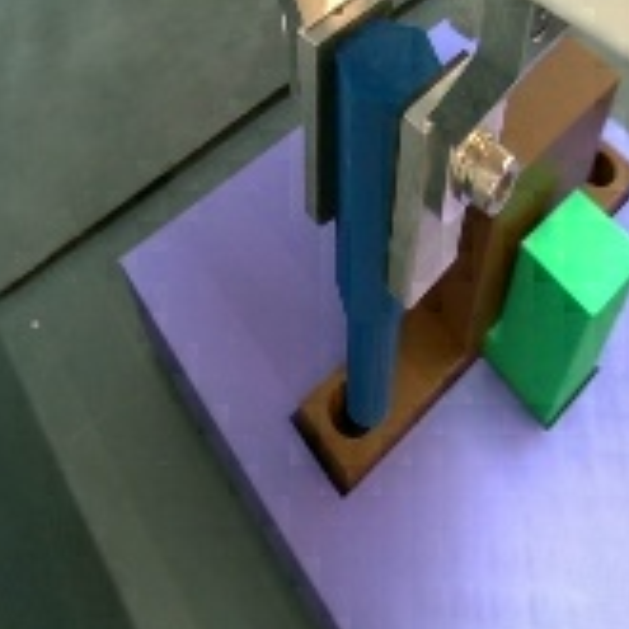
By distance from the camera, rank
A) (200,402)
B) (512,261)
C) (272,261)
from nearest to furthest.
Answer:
(512,261)
(200,402)
(272,261)

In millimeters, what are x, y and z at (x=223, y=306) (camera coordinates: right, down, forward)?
(-39, -2, 261)

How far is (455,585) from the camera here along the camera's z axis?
0.203 m

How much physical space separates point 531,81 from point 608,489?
0.376 ft

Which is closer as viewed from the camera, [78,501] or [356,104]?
[356,104]

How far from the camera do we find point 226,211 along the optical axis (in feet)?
0.937

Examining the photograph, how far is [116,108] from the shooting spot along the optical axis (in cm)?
35.3

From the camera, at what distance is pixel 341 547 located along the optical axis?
0.694 ft

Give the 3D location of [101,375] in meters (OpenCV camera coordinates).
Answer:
(-0.110, 0.024, 0.313)

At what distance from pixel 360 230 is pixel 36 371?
0.237 m

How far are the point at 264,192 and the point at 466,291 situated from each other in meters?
0.117

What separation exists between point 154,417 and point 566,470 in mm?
192

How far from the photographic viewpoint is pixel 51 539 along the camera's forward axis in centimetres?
24.4

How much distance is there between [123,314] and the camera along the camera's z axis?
32.9 centimetres

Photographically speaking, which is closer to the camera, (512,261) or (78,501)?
(512,261)

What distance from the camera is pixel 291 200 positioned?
0.288 metres

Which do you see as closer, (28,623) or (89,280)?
(28,623)

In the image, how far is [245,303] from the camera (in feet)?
0.859

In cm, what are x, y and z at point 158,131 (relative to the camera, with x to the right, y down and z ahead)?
(-9.3, -8.2, 36.4)

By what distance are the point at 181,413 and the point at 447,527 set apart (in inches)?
5.75

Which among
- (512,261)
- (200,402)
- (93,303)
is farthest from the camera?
(93,303)

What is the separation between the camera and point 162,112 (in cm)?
36.4
